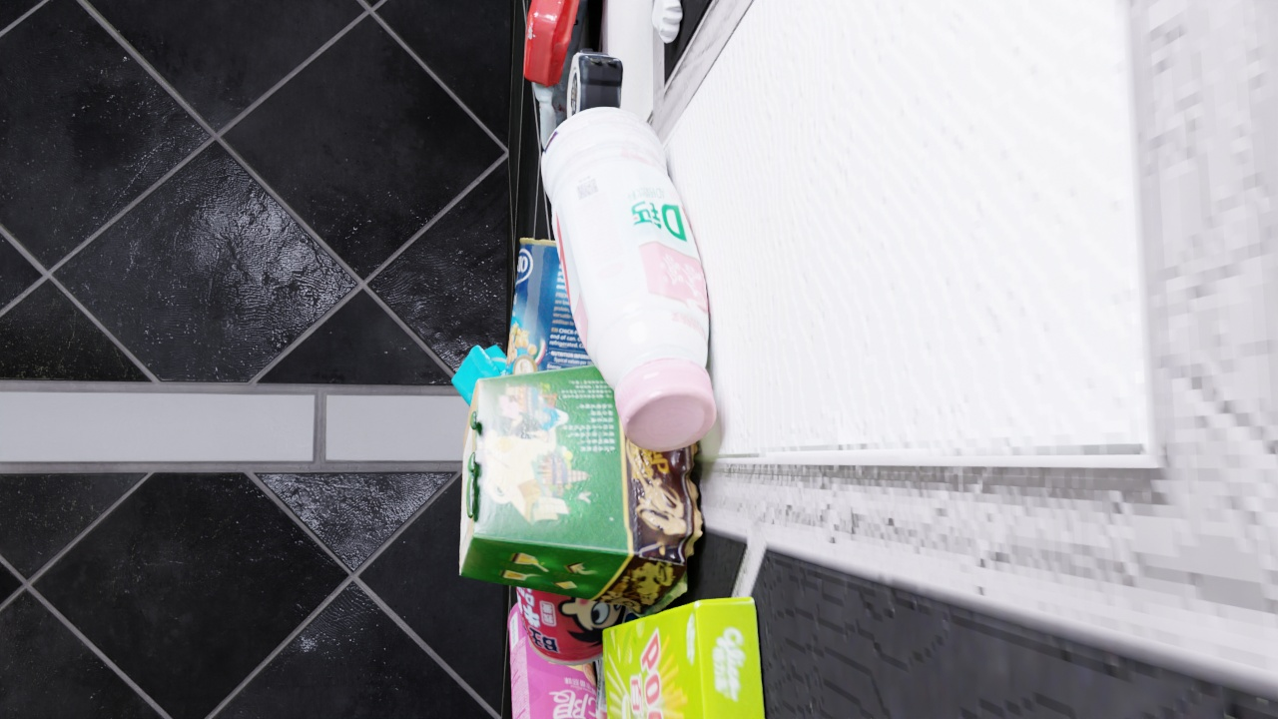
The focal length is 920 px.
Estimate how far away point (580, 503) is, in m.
0.412
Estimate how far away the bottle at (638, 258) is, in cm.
44.0
